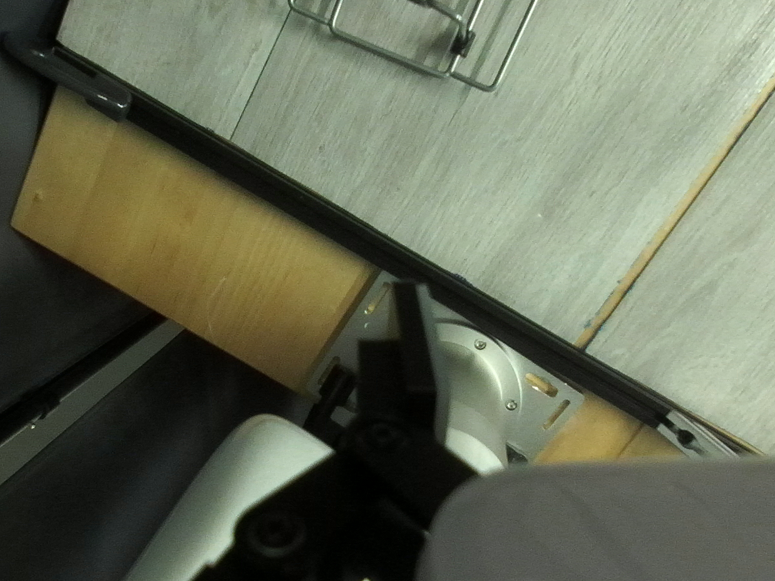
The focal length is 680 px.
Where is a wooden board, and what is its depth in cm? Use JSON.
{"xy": [125, 206], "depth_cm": 55.6}
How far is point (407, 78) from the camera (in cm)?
48.4
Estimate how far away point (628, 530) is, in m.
0.072
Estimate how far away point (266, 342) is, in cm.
56.8
